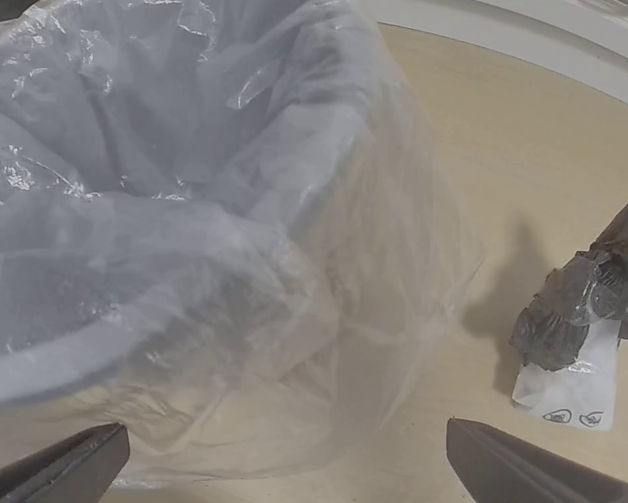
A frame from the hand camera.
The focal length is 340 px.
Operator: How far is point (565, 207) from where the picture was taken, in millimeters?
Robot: 360 millimeters
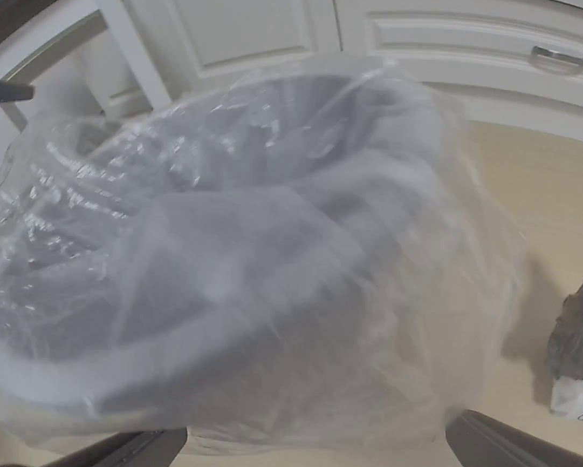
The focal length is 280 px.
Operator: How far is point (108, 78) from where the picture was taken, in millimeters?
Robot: 716 millimeters
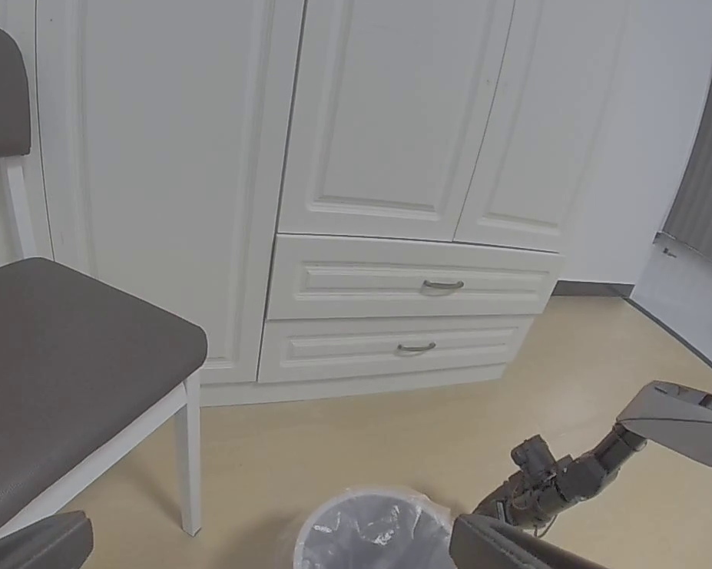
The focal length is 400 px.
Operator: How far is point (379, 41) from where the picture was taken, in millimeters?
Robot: 627 millimeters
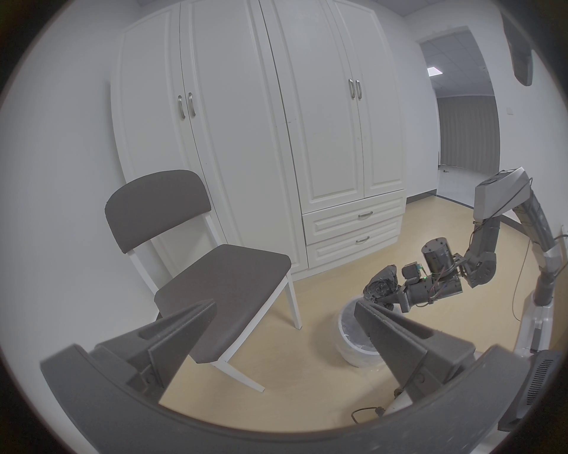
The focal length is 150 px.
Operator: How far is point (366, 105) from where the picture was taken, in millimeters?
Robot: 615 millimeters
